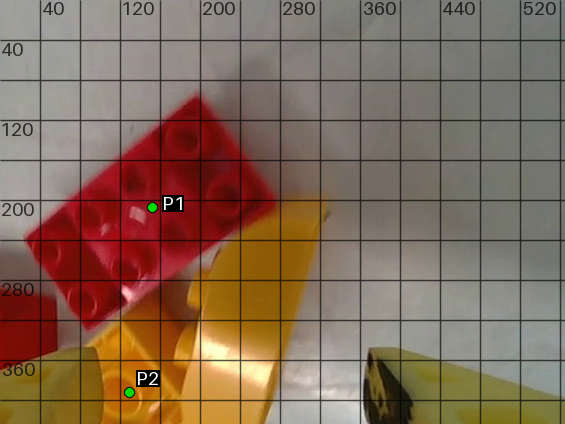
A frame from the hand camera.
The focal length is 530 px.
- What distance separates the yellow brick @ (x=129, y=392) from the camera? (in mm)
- 137 mm
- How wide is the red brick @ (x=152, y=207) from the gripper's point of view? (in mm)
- 31 mm
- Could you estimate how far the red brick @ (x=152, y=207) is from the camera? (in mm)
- 129 mm
